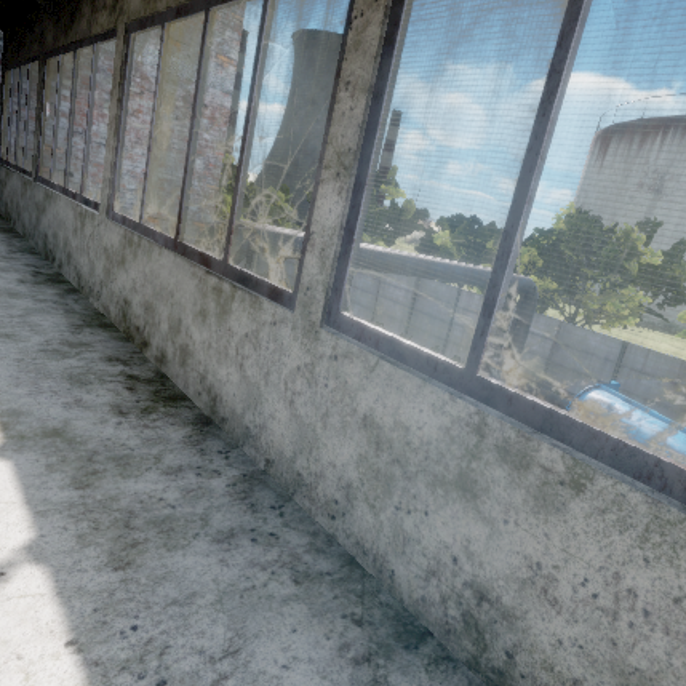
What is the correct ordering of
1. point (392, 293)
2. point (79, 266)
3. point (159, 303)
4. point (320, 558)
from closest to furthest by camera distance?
point (320, 558), point (159, 303), point (79, 266), point (392, 293)

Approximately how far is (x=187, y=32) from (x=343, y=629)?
11790mm

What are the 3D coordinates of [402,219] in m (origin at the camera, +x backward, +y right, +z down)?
(-34.67, 4.09, -8.33)

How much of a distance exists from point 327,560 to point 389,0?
84.4 inches

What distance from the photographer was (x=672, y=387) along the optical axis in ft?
60.4

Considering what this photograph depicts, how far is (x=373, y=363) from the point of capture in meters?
1.96

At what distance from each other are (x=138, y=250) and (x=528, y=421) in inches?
132

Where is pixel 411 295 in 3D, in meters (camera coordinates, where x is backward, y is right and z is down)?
(-28.49, 3.90, -2.66)

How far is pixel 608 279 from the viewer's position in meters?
23.0

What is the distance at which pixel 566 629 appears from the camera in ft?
4.45

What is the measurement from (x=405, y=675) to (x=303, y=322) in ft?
4.59

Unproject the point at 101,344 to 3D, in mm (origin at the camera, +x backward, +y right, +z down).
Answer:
(-3832, -1745, 15)

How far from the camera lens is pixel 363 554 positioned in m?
1.99

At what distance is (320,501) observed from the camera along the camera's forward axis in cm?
220

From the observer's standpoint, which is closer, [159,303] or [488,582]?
[488,582]

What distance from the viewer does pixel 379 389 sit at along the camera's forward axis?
6.33 ft

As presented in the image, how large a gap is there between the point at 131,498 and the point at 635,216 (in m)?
90.8

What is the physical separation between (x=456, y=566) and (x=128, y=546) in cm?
115

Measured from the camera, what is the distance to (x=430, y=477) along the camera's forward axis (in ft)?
5.68

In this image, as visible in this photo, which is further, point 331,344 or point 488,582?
point 331,344

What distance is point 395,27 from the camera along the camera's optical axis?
192 centimetres

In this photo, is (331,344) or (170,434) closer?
(331,344)

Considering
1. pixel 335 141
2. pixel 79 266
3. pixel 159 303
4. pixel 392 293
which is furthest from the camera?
pixel 392 293
